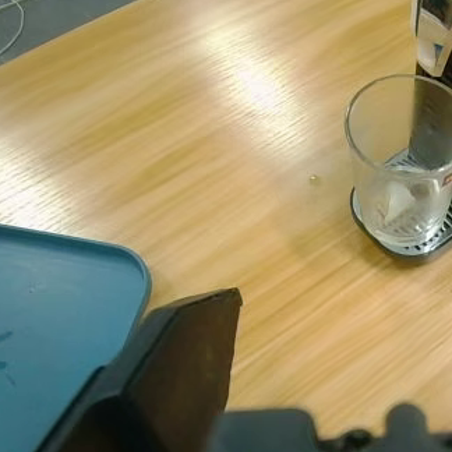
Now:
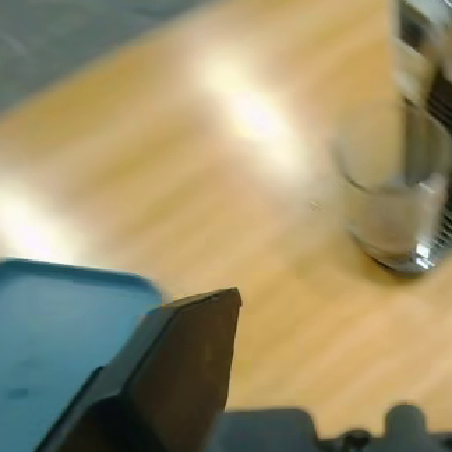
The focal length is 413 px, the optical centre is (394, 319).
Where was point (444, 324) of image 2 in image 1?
[446, 314]
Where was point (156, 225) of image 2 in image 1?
[146, 193]
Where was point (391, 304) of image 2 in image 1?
[392, 291]
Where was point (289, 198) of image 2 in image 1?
[288, 172]
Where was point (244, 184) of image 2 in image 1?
[241, 154]
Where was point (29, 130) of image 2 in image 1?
[13, 84]
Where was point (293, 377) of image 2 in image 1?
[286, 362]
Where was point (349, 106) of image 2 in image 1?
[356, 76]
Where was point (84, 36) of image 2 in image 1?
out of view
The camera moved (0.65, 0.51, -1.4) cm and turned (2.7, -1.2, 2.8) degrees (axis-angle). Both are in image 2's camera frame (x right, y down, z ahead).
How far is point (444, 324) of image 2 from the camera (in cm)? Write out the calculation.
Same point in image 1: (446, 314)
Lens distortion: small
With the camera's turn undone = (446, 314) rotated by (-2.7, 1.2, -2.8) degrees = (455, 331)
Shift in x = 455 − 444 = 11 px
Pixels from centre = 455 − 394 = 61 px
Depth = (focal length × move right − pixels from centre × move ahead) ÷ shift = (413 × 0.65 − 61 × (-1.4)) ÷ 11 = (268.45 − (-85.4)) ÷ 11 = 353.85 ÷ 11 = 32.2 cm
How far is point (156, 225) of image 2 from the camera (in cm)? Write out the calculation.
Same point in image 1: (146, 193)
Lens distortion: small
With the camera's turn undone = (146, 193) rotated by (-2.7, 1.2, -2.8) degrees = (155, 227)
Shift in y = 227 − 225 = 2 px, too small to triangulate
Estimated depth ≈ 35.7 cm
